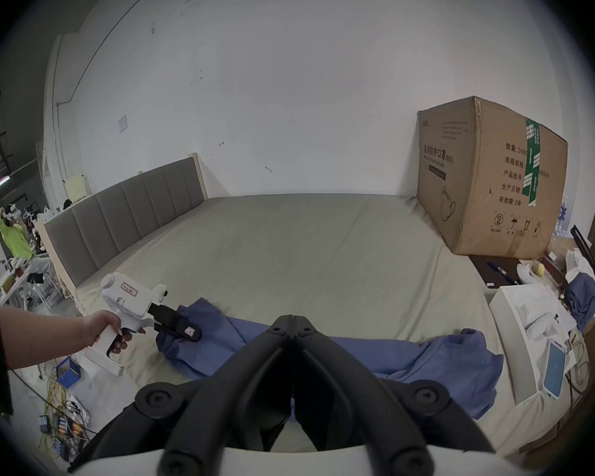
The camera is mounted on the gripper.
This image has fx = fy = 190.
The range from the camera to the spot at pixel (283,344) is 3.1 inches.
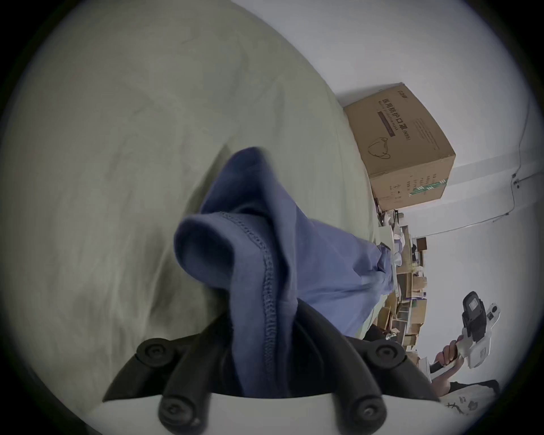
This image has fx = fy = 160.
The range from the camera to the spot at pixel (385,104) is 25.0 inches.
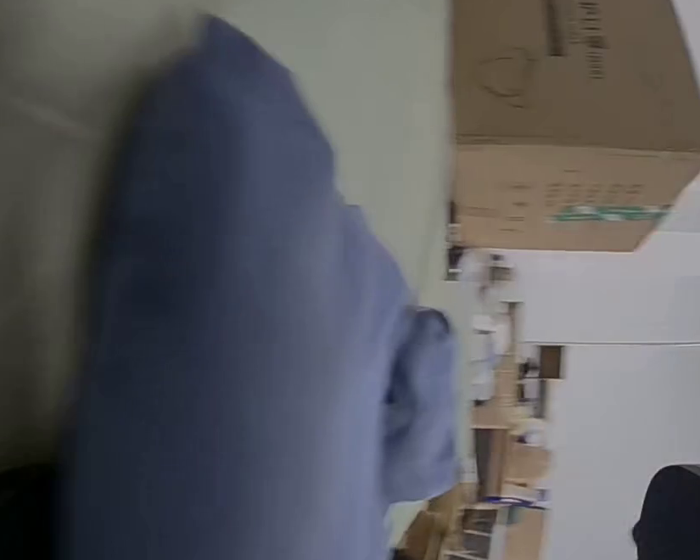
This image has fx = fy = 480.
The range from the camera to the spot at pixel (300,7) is 7.4 inches.
